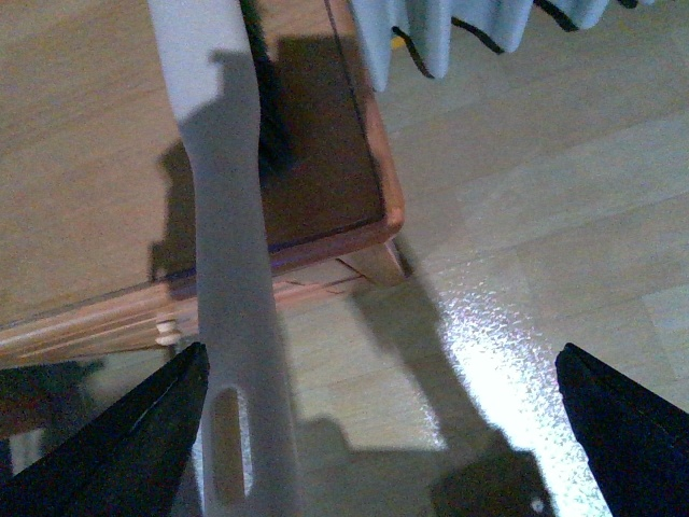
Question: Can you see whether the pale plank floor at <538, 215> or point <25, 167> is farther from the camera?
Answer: The pale plank floor at <538, 215>

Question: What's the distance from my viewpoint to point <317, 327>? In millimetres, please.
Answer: Around 675 mm

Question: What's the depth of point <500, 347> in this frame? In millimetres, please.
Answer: Around 618 mm

